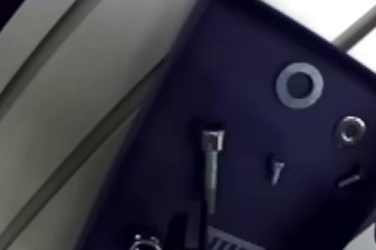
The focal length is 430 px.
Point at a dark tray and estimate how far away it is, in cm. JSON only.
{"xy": [194, 88], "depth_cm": 19.9}
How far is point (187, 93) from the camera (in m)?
0.200
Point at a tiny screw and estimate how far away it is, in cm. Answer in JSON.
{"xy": [275, 164], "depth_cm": 21.5}
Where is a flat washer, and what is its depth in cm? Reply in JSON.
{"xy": [299, 86], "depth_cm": 20.3}
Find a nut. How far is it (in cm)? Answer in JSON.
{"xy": [350, 128], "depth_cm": 21.6}
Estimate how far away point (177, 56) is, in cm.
17.2
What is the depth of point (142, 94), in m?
0.209
